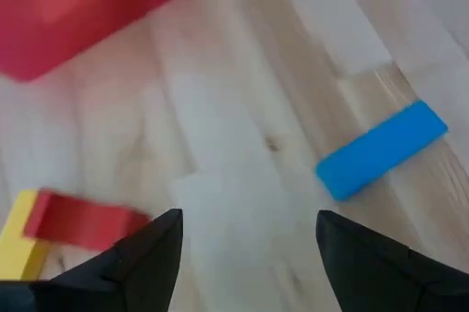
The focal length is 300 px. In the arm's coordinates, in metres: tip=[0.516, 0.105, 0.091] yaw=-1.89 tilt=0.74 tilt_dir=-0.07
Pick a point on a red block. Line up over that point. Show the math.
Red block: at (70, 221)
Where the gripper would land: (268, 245)
Gap right in the image ≈ -0.116 m
Gap up in the image ≈ 0.013 m
Image right, in the arm's axes = (cos(yaw), sin(yaw)) = (cos(-1.89), sin(-1.89)) = (-0.314, -0.949)
Image up, in the arm's axes = (-sin(yaw), cos(yaw)) = (0.949, -0.314)
Move = gap right × image right + gap up × image up = -0.116 × (-0.314, -0.949) + 0.013 × (0.949, -0.314) = (0.049, 0.106) m
Target = tip + move = (0.516, 0.105) + (0.049, 0.106) = (0.565, 0.211) m
Length of the move = √(0.049² + 0.106²) = 0.117 m
Lined up already (within 0.02 m)? 0.117 ≥ 0.02, so no
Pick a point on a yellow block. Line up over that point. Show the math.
Yellow block: at (15, 264)
Where the gripper would land: (268, 245)
Gap right in the image ≈ -0.150 m
Gap up in the image ≈ -0.012 m
Image right, in the arm's axes = (cos(yaw), sin(yaw)) = (cos(-1.89), sin(-1.89)) = (-0.314, -0.949)
Image up, in the arm's axes = (-sin(yaw), cos(yaw)) = (0.949, -0.314)
Move = gap right × image right + gap up × image up = -0.150 × (-0.314, -0.949) + (-0.012) × (0.949, -0.314) = (0.036, 0.146) m
Target = tip + move = (0.516, 0.105) + (0.036, 0.146) = (0.552, 0.251) m
Length of the move = √(0.036² + 0.146²) = 0.150 m
Lined up already (within 0.02 m)? 0.150 ≥ 0.02, so no
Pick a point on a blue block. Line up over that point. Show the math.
Blue block: at (379, 150)
Where the gripper would land: (268, 245)
Gap right in the image ≈ 0.068 m
Gap up in the image ≈ 0.050 m
Image right, in the arm's axes = (cos(yaw), sin(yaw)) = (cos(-1.89), sin(-1.89)) = (-0.314, -0.949)
Image up, in the arm's axes = (-sin(yaw), cos(yaw)) = (0.949, -0.314)
Move = gap right × image right + gap up × image up = 0.068 × (-0.314, -0.949) + 0.050 × (0.949, -0.314) = (0.026, -0.080) m
Target = tip + move = (0.516, 0.105) + (0.026, -0.080) = (0.542, 0.025) m
Length of the move = √(0.026² + (-0.080)²) = 0.084 m
Lined up already (within 0.02 m)? 0.084 ≥ 0.02, so no
